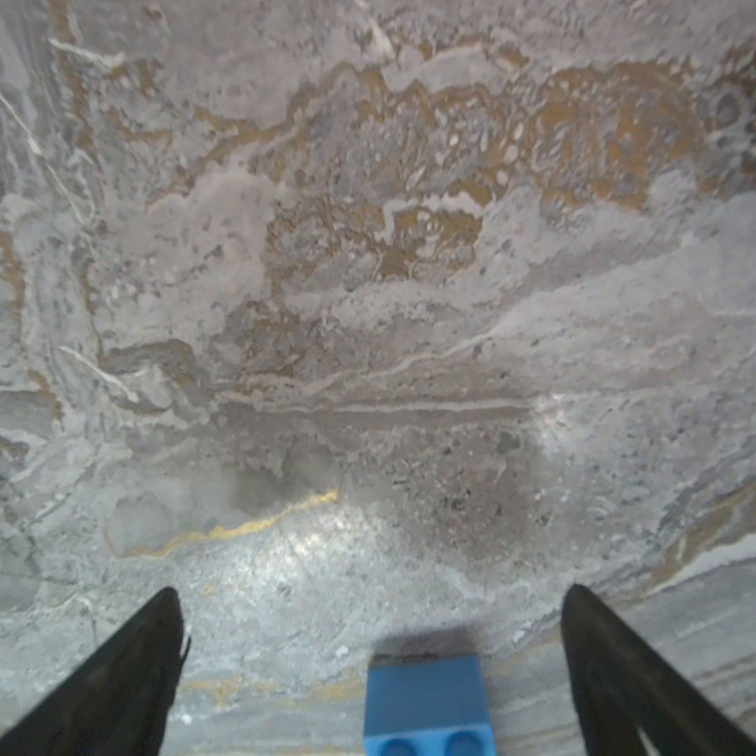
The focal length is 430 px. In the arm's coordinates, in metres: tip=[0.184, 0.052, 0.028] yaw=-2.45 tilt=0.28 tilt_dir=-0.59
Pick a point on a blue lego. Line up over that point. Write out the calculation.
Blue lego: at (427, 706)
Spot straight below the gripper: (385, 548)
Offset right in the picture ≈ 0.013 m
Offset up in the picture ≈ -0.031 m
Picture right, in the arm's axes = (cos(yaw), sin(yaw)) = (cos(-2.45), sin(-2.45)) = (-0.770, -0.638)
Picture up, in the arm's axes = (-sin(yaw), cos(yaw)) = (0.638, -0.770)
Move = offset right × picture right + offset up × picture up = 0.013 × (-0.770, -0.638) + (-0.031) × (0.638, -0.770) = (-0.030, 0.016) m
Target = tip + move = (0.184, 0.052) + (-0.030, 0.016) = (0.154, 0.068) m
Distance to move = √((-0.030)² + 0.016²) = 0.034 m
Lined up already (within 0.02 m)? 0.034 ≥ 0.02, so no
